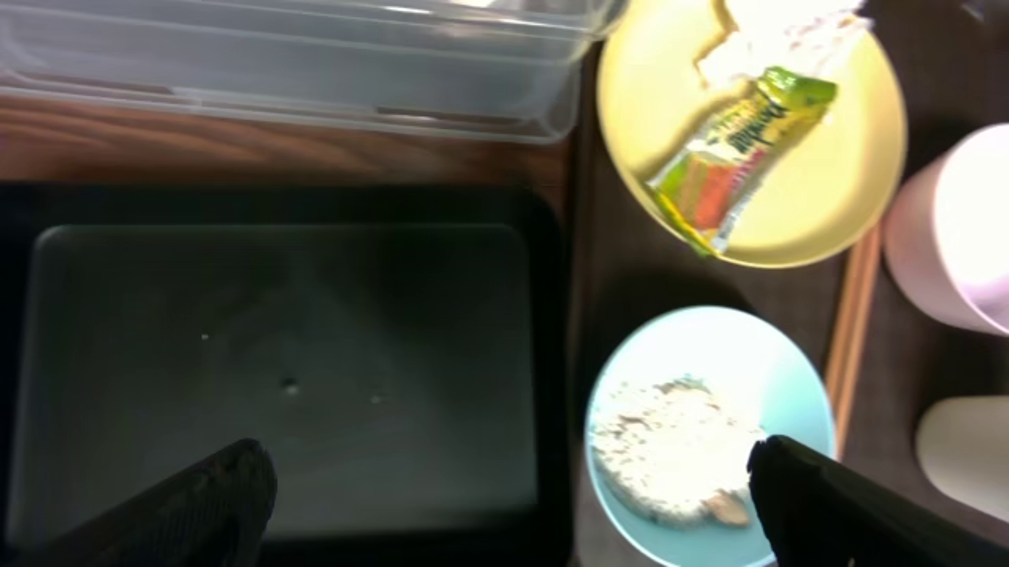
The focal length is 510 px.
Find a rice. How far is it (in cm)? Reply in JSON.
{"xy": [673, 440], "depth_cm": 27.0}
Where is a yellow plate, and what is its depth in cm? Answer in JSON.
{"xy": [822, 199], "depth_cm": 30.5}
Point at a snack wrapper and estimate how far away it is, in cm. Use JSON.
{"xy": [705, 183], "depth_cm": 28.4}
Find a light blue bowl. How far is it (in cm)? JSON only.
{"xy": [710, 344], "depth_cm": 28.0}
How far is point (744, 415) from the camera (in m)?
0.278
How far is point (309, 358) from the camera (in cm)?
25.9
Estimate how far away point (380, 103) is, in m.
0.278
